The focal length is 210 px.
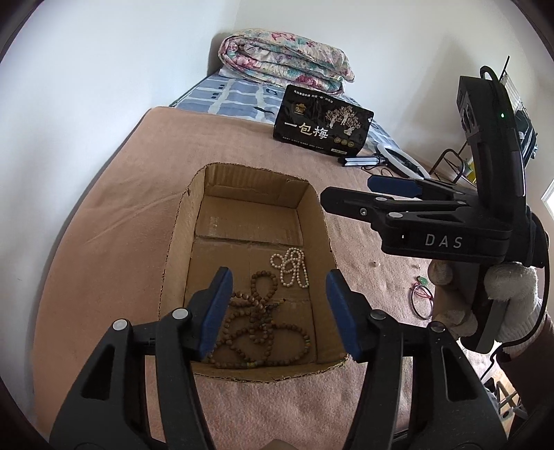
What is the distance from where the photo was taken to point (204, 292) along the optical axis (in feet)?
0.303

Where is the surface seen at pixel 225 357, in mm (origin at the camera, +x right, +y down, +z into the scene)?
(-54, 142, 180)

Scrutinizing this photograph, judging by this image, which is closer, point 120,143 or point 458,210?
point 458,210

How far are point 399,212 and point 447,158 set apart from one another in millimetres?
2402

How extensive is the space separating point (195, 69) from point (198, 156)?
0.623 meters

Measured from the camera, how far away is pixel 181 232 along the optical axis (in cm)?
22.1

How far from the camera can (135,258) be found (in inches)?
8.80

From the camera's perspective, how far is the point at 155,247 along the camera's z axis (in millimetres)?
243

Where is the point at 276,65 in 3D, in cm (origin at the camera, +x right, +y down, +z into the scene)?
(-0.5, -78.9, 90.6)

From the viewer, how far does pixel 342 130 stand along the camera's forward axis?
0.492 m

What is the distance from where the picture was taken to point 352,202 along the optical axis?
0.431 ft

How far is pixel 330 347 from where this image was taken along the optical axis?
0.640 ft

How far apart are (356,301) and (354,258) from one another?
25.3 cm

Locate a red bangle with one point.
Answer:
(420, 301)

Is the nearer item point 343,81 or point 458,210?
point 458,210

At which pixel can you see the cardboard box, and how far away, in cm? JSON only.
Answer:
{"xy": [187, 242], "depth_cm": 24.1}

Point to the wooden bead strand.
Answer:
[256,325]

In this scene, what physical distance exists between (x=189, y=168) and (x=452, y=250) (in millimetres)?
386

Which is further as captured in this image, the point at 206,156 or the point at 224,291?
the point at 206,156

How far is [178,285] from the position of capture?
200 mm
